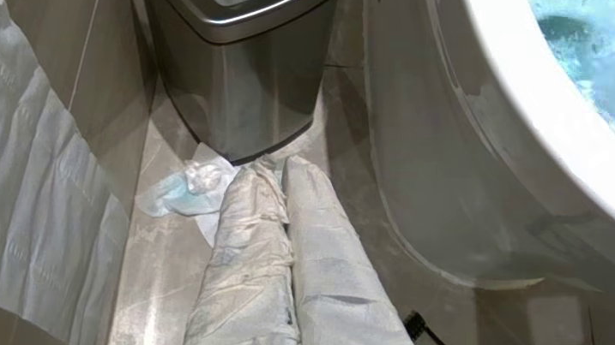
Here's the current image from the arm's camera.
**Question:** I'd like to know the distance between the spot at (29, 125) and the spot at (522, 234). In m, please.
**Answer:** 0.381 meters

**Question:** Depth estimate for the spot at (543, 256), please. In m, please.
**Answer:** 0.476 meters

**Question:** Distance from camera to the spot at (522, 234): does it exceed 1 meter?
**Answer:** no

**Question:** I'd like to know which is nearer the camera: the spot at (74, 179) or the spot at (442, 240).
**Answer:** the spot at (74, 179)

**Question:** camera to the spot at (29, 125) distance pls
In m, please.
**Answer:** 0.246 meters

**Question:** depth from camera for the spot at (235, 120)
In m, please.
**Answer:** 0.735 meters

